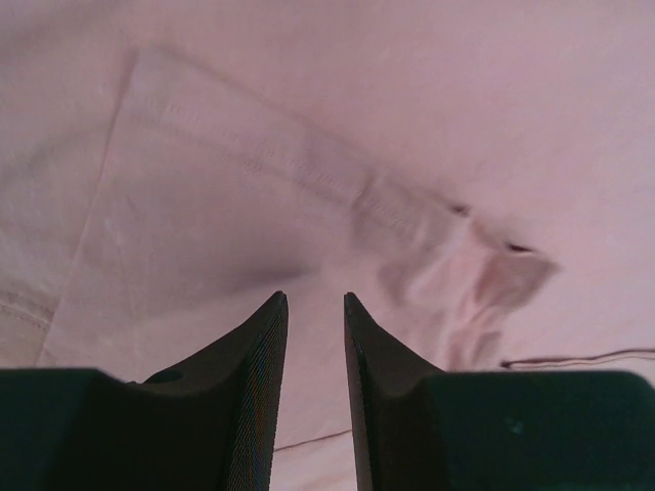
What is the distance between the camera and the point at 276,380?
0.395 feet

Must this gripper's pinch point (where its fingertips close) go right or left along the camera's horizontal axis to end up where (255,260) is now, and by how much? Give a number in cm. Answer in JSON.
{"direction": "left", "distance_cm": 2.4}

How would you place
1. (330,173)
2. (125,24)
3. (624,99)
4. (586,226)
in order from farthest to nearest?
(586,226) → (624,99) → (330,173) → (125,24)

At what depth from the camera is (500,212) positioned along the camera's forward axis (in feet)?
0.606

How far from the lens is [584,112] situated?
175 millimetres

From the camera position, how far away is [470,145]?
0.544 feet

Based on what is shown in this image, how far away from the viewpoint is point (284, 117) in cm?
14.1

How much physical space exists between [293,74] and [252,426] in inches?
4.32

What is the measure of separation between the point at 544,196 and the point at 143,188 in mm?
174

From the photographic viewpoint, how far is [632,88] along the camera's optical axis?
0.177 m

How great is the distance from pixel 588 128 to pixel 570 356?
0.143m

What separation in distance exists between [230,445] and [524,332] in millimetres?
203

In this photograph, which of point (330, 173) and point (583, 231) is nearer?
point (330, 173)

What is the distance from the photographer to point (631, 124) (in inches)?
7.27

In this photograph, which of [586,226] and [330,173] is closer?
[330,173]

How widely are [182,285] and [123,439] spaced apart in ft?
0.401

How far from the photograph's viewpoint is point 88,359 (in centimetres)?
15.9

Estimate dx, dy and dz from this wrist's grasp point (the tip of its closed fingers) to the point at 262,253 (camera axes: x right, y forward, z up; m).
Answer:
(-0.021, 0.011, 0.018)

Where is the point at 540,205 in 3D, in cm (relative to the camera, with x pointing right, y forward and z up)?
(10.1, 19.0, 2.2)

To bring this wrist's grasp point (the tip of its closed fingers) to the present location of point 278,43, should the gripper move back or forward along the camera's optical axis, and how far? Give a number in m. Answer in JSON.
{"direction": "back", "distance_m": 0.019}

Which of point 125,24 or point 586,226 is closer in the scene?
point 125,24

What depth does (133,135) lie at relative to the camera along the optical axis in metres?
0.130

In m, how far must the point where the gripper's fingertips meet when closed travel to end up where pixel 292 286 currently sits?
0.024

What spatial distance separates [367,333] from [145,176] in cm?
9.3

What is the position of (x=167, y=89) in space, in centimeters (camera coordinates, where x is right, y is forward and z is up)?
(-5.2, 12.7, 5.1)

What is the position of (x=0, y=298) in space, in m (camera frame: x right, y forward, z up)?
(-0.116, 0.140, -0.017)

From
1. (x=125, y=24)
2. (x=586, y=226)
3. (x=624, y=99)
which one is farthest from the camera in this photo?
(x=586, y=226)
